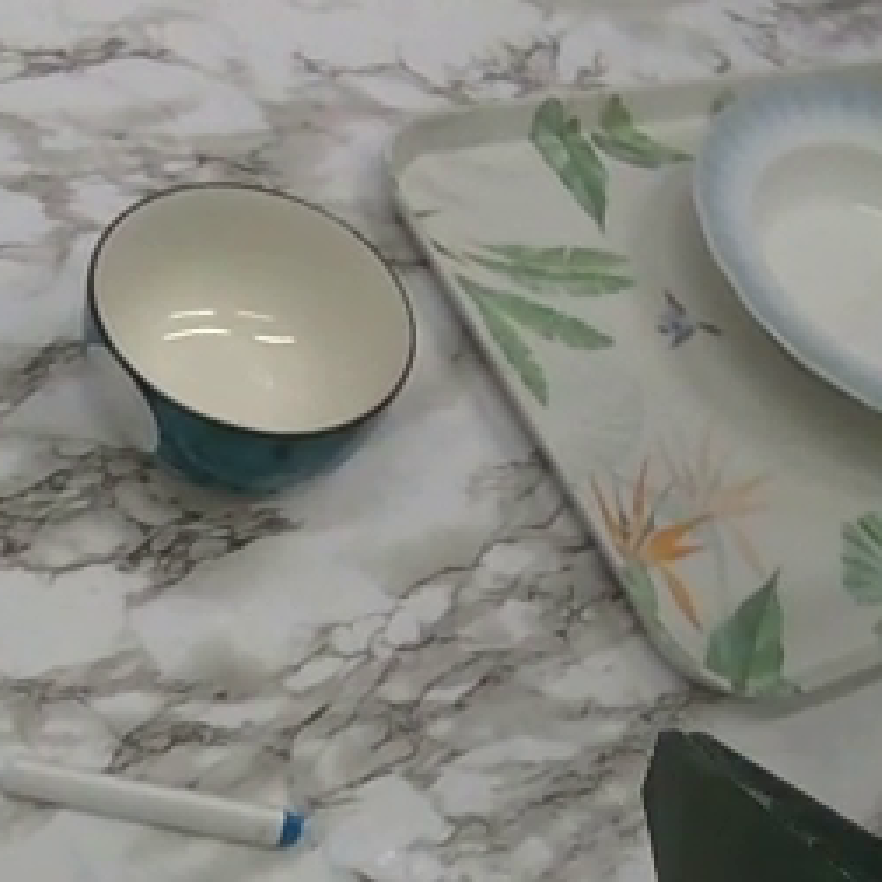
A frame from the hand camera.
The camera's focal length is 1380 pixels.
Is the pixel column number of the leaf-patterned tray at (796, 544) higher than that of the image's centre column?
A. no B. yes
B. yes

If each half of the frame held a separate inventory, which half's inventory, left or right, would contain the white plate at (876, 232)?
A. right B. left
A. right

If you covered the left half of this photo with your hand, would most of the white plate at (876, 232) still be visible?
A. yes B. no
A. yes

